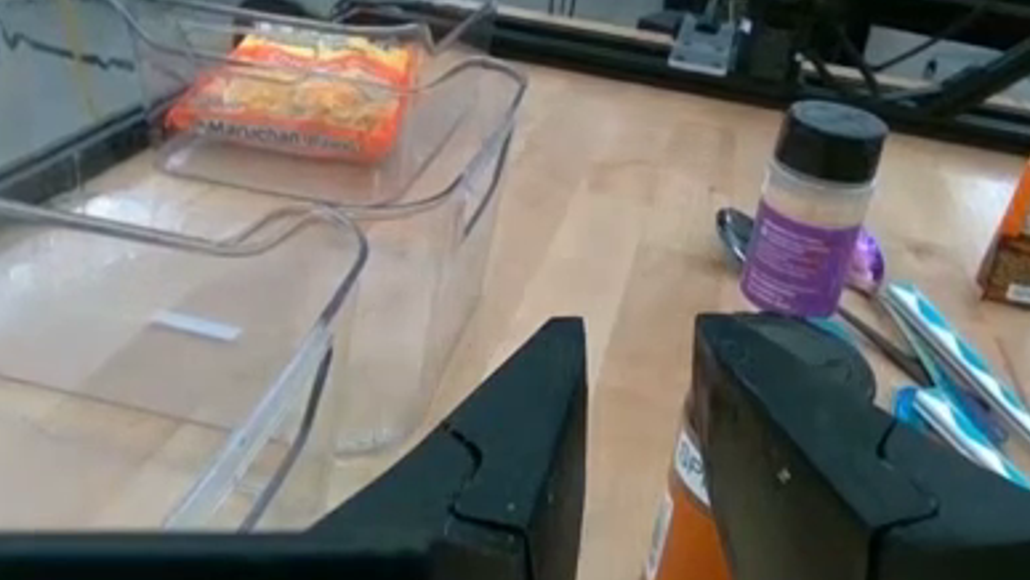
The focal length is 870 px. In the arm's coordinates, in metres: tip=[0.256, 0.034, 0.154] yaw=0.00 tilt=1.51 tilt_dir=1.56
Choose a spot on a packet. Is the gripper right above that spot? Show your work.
Packet: pixel (304, 91)
Spot straight below the gripper: below the picture
Offset right in the picture: about -0.130 m
Offset up in the picture: about 0.336 m
Picture right, in the arm's axes = (cos(yaw), sin(yaw)) = (cos(0.00), sin(0.00)) = (1.000, 0.000)
Picture up, in the arm's axes = (-sin(yaw), cos(yaw)) = (0.000, 1.000)
Move = offset right * picture right + offset up * picture up = -0.130 * (1.000, 0.000) + 0.336 * (0.000, 1.000) = (-0.130, 0.336) m
Goal = tip + move = (0.256, 0.034) + (-0.130, 0.336) = (0.126, 0.370) m
Length of the move = sqrt((-0.130)^2 + 0.336^2) = 0.360 m
Lined up (within 0.02 m)? 0.360 >= 0.02, so no
